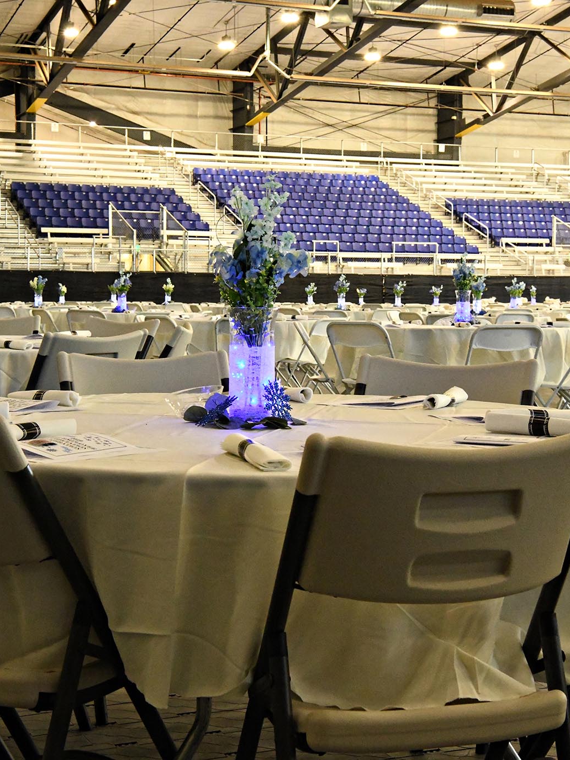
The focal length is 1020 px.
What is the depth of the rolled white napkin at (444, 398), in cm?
244.1
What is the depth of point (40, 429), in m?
1.95
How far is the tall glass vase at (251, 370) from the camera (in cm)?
214.8
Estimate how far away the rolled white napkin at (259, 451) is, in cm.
161.6
